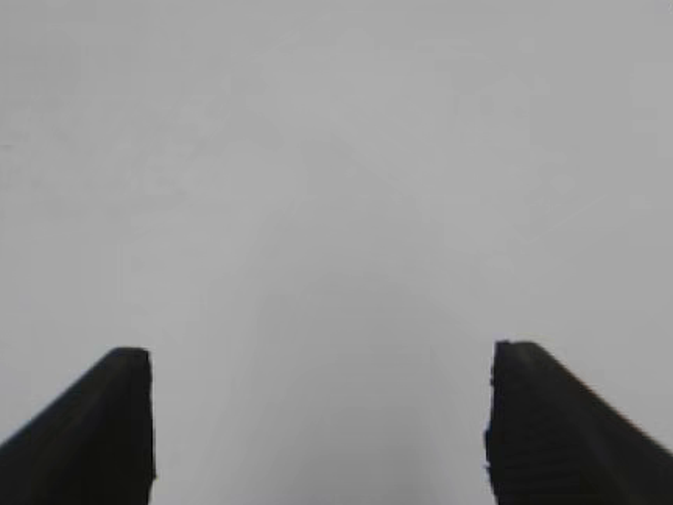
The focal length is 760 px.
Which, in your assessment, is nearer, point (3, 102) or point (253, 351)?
point (253, 351)

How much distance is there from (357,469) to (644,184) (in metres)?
0.268

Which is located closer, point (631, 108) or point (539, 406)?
point (539, 406)

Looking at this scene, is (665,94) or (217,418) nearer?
(217,418)

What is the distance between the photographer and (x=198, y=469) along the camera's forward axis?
13.67 inches

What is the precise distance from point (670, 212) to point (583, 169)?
0.058m

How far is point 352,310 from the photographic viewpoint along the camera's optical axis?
406mm

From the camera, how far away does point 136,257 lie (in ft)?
1.349

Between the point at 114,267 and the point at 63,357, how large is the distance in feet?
0.187

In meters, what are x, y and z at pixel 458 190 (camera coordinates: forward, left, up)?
(0.467, -0.075, 0.038)

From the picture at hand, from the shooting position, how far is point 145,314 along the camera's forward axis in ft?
1.285

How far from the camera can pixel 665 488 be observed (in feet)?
0.261

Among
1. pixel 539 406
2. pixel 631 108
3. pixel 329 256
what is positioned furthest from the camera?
pixel 631 108

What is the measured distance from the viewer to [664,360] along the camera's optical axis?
1.343ft

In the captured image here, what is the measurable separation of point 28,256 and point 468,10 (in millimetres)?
366

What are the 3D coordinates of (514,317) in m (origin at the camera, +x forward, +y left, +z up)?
(0.415, -0.097, -0.035)

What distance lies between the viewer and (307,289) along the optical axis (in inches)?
16.22

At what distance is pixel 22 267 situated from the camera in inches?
15.75

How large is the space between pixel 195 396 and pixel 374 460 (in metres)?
0.090

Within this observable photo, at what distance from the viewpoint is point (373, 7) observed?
56.8 centimetres

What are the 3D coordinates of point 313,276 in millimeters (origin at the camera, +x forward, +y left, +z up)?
(417, 12, -13)

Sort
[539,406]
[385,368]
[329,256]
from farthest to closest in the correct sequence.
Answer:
[329,256] > [385,368] > [539,406]

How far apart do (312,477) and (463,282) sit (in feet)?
0.459
